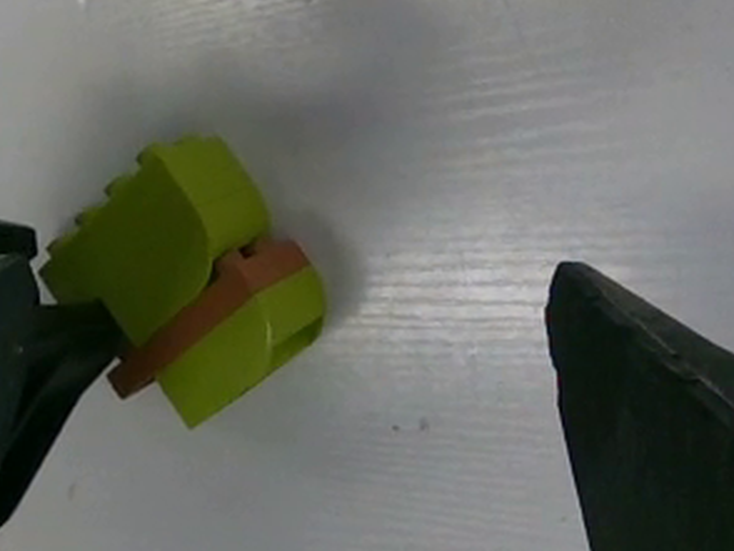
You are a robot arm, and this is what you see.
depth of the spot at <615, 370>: 11.7 cm.
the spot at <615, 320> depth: 11.9 cm.
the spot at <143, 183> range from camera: 27.0 cm.
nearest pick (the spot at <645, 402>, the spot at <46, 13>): The spot at <645, 402>.
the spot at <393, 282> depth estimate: 28.1 cm.
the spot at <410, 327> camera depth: 28.3 cm.
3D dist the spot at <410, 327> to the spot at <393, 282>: 1.4 cm.
